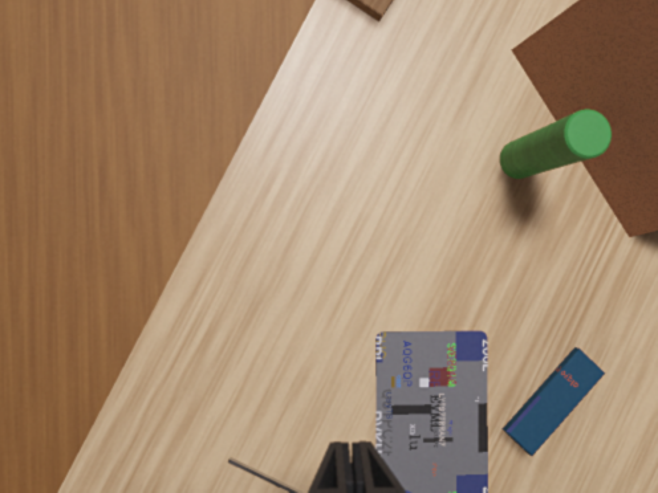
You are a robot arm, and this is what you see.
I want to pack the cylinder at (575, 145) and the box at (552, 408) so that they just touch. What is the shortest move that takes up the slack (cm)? 8.6 cm
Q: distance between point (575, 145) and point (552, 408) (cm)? 13.1 cm
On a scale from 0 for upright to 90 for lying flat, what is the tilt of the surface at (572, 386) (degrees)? 90 deg
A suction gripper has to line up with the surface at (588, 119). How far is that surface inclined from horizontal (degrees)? 0 deg
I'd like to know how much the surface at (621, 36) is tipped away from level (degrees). 70 deg
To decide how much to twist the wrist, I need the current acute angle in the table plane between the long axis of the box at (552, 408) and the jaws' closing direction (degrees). 46 deg
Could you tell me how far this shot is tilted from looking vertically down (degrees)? 6 deg
